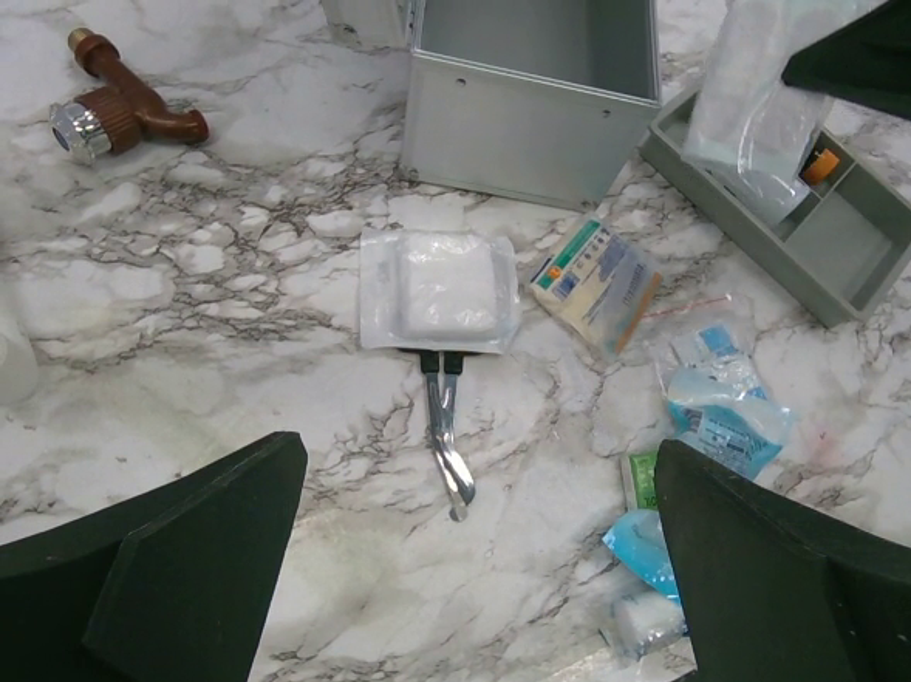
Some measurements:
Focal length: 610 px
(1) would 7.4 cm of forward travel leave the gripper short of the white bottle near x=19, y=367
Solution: yes
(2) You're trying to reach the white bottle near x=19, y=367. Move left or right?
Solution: Easy: left.
